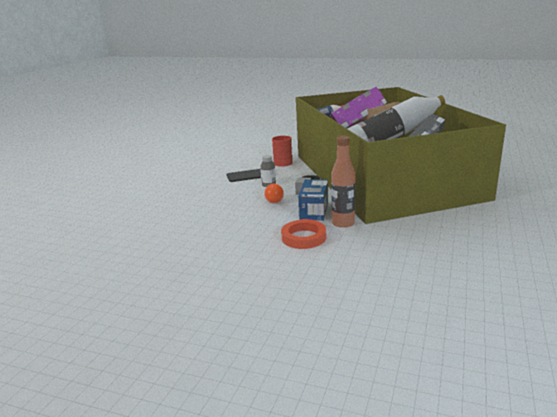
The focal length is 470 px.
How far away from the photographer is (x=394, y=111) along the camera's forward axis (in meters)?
1.346

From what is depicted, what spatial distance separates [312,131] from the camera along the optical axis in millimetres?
1525

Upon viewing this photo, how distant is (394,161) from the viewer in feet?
3.826

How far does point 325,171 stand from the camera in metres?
1.468

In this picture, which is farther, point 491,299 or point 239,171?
point 239,171

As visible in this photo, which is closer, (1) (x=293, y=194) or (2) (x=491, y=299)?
(2) (x=491, y=299)

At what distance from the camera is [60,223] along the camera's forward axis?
4.373 ft

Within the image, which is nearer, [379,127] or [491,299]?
[491,299]

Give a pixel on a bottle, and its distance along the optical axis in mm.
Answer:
(268, 170), 1465 mm

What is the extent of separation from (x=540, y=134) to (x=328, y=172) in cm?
100.5

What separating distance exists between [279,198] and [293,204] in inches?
1.70

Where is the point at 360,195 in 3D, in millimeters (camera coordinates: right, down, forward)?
(213, -34, 1222)

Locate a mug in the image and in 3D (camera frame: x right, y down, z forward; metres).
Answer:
(282,150), at (0.014, -0.199, 1.632)

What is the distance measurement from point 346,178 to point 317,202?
11.9 centimetres

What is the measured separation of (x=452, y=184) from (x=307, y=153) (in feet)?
1.800

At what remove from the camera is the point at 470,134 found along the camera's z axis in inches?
46.94

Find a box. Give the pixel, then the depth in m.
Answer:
(313, 199), 1.231 m

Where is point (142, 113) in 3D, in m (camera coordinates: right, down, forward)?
(-0.706, -0.496, 2.520)

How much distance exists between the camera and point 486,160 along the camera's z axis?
4.063 feet

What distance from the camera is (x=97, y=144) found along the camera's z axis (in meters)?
2.034
